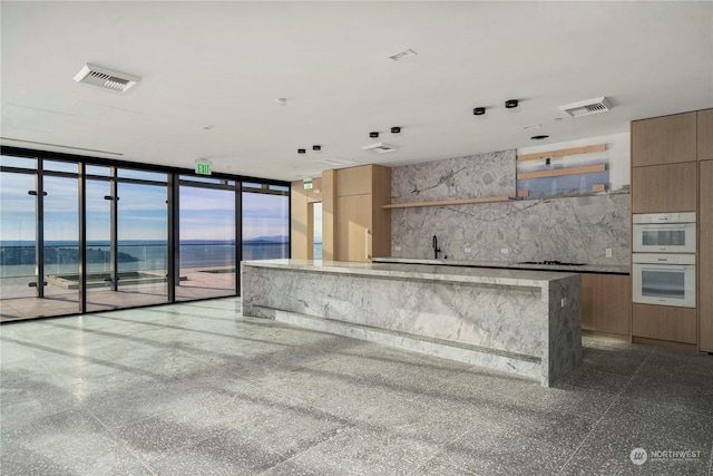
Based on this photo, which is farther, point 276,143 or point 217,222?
point 217,222

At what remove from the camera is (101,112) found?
4.58 meters

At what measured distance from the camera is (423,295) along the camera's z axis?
4.68 m

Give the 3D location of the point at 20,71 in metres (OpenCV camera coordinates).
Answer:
(-2.88, -1.42, 3.44)

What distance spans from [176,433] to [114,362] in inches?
81.4

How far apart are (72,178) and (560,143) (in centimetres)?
809

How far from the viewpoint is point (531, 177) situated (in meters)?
6.42

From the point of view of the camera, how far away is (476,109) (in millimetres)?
4527

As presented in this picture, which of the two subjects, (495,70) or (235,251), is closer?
(495,70)

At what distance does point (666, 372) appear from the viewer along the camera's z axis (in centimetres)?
386

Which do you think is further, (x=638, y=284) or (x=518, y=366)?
(x=638, y=284)

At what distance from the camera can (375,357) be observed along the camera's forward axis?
4410 mm

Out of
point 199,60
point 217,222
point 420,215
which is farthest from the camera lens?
point 217,222

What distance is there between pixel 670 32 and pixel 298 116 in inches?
140

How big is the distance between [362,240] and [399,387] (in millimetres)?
4662

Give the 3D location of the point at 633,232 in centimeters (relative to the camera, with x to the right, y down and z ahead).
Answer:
(344, -7, 499)

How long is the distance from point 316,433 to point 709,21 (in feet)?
12.5

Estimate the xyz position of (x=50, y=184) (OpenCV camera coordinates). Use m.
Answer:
(-5.14, -0.90, 6.75)

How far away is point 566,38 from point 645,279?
3.42m

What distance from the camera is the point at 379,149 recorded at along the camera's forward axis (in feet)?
21.6

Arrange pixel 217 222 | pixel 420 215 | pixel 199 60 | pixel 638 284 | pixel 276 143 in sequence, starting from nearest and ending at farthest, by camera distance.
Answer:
pixel 199 60
pixel 638 284
pixel 276 143
pixel 420 215
pixel 217 222

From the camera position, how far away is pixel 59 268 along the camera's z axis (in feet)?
22.5

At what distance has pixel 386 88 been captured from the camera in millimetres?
3936
